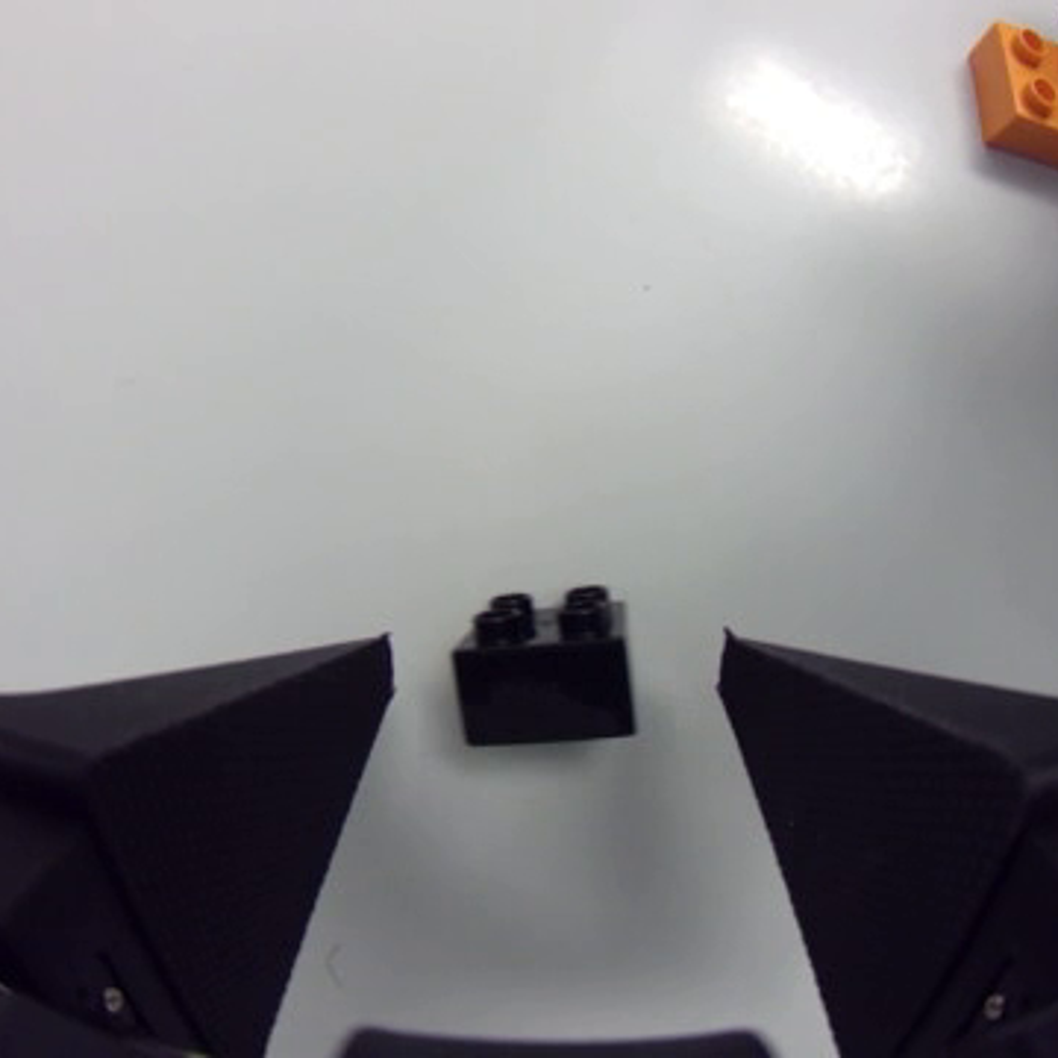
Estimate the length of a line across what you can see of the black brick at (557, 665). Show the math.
Physical size: about 3.2 cm
Endpoints: (457, 676), (626, 659)
Size in pixels = sqrt((626 - 457)^2 + (676 - 659)^2) = 170 px
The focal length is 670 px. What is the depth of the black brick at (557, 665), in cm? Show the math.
Distance = focal length * physical size / size in pixels = 670 * 3.2 / 170 = 12.6 cm
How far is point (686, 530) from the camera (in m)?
0.142
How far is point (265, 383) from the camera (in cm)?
15.1
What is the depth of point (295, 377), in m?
0.150
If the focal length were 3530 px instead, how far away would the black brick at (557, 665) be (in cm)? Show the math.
Distance = focal length * physical size / size in pixels = 3530 * 3.2 / 170 = 66.4 cm
